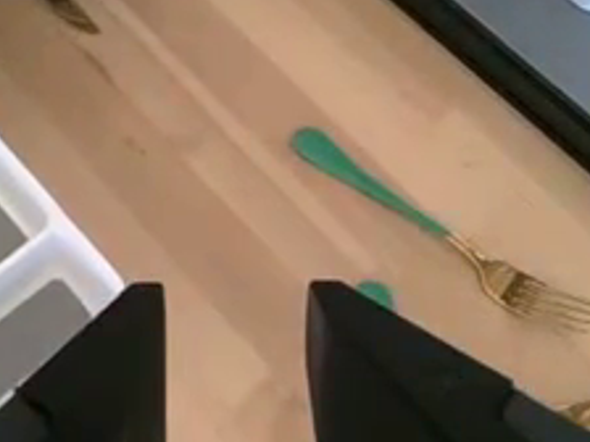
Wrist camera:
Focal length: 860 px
### What is the depth value of the surface at 583,206? Report lengths in centimetres. Roughly is fine. Return JSON.
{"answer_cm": 57}

### Does the surface at 317,9 appear deeper in the image than the surface at 354,359? Return JSON.
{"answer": true}

### Where along the depth axis is the surface at 478,35, counting from the camera? Report lengths in centimetres. Roughly is fine. Return JSON.
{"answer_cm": 59}

### Which has more distance from the camera: the surface at 114,374 or the surface at 449,174? Return JSON.
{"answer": "surface at 449,174"}

### Estimate, in the real 3D scene, the distance from the surface at 449,174 to the surface at 354,359. Report lengths in centimetres. Roughly is fine. Return JSON.
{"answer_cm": 48}

